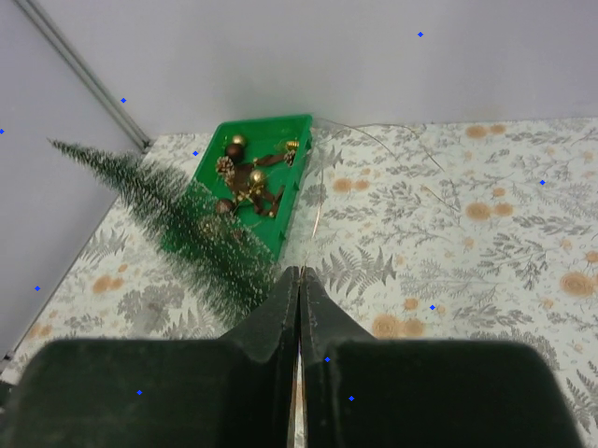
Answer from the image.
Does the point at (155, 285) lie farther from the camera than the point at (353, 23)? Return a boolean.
True
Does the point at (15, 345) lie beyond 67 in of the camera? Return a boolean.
False
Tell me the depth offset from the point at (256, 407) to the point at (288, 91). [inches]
30.3 in.
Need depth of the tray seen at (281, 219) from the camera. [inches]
26.6 in.
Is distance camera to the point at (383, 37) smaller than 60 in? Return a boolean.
True
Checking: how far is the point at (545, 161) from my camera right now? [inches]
25.8 in.
